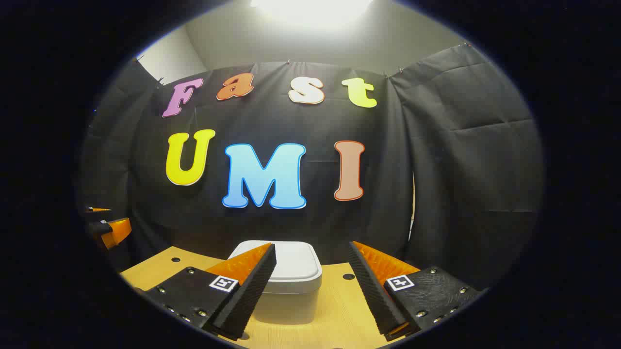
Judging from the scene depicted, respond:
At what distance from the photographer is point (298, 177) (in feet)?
2.012

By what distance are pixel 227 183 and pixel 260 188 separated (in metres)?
0.153

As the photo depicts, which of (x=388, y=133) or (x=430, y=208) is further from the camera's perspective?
(x=388, y=133)

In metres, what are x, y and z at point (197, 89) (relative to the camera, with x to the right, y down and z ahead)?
(-0.679, -0.605, 0.572)

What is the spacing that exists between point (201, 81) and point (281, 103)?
0.611 m

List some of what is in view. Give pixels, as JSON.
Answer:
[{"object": "table", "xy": [339, 310]}]

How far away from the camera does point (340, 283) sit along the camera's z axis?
1.663 feet

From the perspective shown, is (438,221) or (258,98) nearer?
(438,221)

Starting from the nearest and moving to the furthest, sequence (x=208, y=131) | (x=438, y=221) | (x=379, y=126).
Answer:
1. (x=438, y=221)
2. (x=208, y=131)
3. (x=379, y=126)

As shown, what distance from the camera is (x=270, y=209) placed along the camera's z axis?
0.603 metres

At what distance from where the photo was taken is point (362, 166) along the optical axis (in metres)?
0.684

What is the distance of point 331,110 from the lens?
0.682 meters

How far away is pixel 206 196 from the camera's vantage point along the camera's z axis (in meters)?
0.567

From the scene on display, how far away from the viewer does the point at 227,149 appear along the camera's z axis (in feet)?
1.900

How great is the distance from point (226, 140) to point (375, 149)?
0.694 meters

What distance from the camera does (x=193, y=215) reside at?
55.6 cm

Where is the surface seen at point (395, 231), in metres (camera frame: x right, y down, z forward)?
(0.420, 0.301, 0.659)

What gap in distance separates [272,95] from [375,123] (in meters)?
0.545
